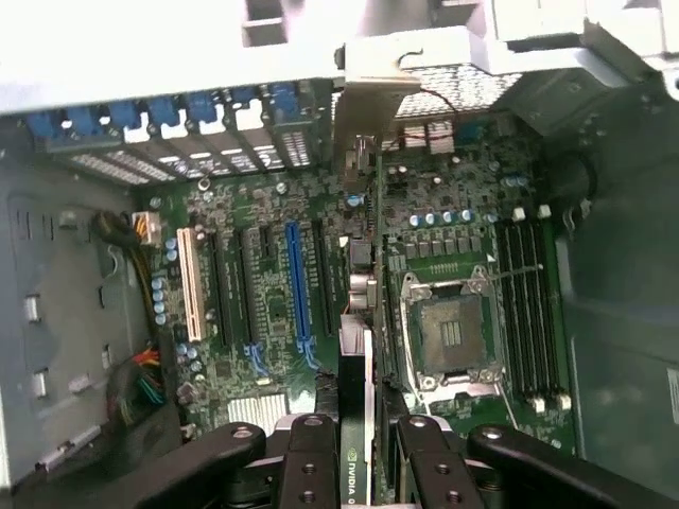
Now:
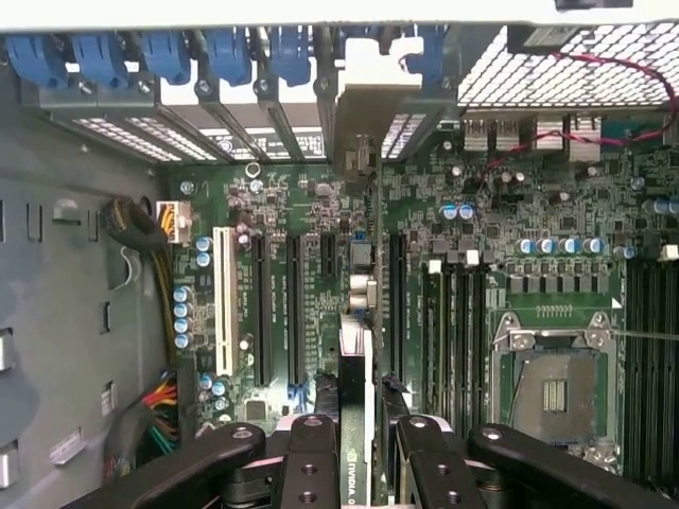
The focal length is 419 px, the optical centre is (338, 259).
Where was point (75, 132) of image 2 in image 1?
[70, 166]
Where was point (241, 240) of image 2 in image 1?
[199, 237]
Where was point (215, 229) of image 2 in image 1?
[179, 231]
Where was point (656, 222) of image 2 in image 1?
[512, 193]
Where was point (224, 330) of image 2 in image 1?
[192, 306]
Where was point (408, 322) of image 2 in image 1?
[333, 288]
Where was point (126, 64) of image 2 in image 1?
[101, 119]
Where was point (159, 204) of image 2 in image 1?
[134, 215]
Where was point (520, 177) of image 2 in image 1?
[402, 169]
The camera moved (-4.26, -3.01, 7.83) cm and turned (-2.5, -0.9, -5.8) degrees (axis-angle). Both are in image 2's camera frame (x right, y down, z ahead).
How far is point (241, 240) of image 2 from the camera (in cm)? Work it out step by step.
Same point in image 1: (199, 237)
Lens distortion: small
With the camera's turn undone = (199, 237) rotated by (2.5, 0.9, 5.8) degrees = (210, 205)
Parallax in y = 205 − 240 = -35 px
Pixels from centre = 205 − 259 = -54 px
Depth = (focal length × move down − pixels from centre × move ahead) / parallax = (419 × (-3.01) − (-54) × 7.83) / (-35) = (-1261.19 − (-422.82)) / (-35) = -838.37 / (-35) = 24.0 cm
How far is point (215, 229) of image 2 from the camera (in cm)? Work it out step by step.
Same point in image 1: (179, 231)
Lens distortion: small
With the camera's turn undone = (179, 231) rotated by (2.5, 0.9, 5.8) degrees = (190, 197)
Parallax in y = 197 − 229 = -32 px
Pixels from centre = 197 − 259 = -62 px
Depth = (focal length × move down − pixels from centre × move ahead) / parallax = (419 × (-3.01) − (-62) × 7.83) / (-32) = (-1261.19 − (-485.46)) / (-32) = -775.73 / (-32) = 24.2 cm
